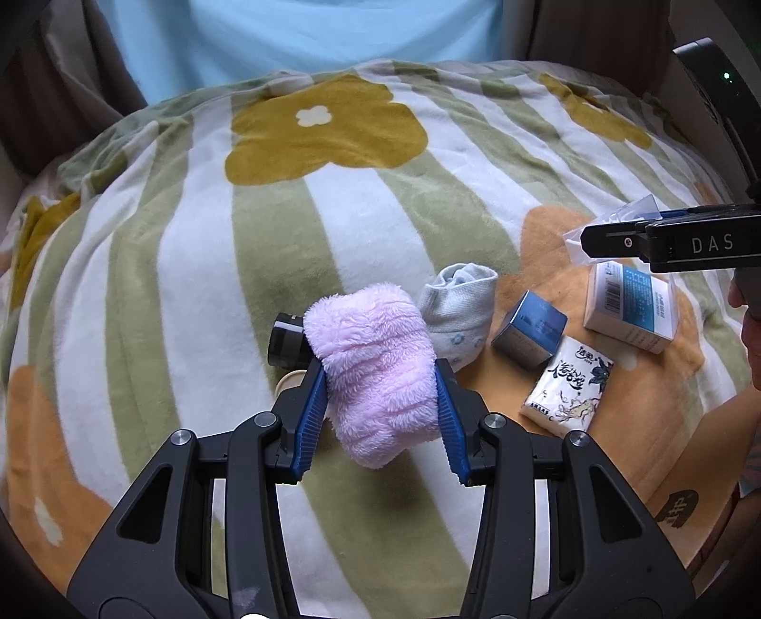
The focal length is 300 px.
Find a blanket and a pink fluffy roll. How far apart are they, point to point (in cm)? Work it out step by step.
Blanket: pixel (190, 248), depth ≈ 21.1 cm
Pink fluffy roll: pixel (376, 367), depth ≈ 11.9 cm
Gap across the image ≈ 17.5 cm
Depth gap = 21.1 - 11.9 = 9.2 cm
Total distance = √(gap across the image² + depth gap²) = √(17.5² + 9.2²) = 19.8 cm
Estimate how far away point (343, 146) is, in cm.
29.4
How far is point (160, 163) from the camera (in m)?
0.290
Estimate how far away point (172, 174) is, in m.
0.276
